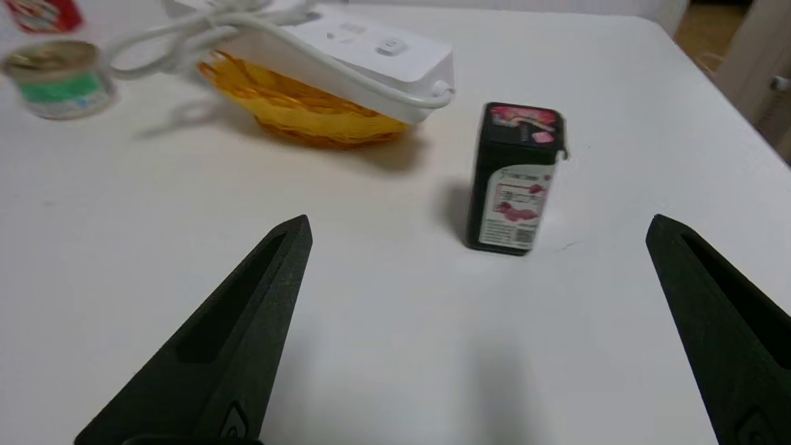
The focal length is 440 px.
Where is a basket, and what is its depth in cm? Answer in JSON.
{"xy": [304, 114], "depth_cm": 31.0}
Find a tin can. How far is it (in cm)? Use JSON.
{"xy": [52, 69], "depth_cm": 34.1}
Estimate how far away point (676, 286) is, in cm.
10.0
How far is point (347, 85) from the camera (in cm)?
28.0
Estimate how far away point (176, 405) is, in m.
0.065
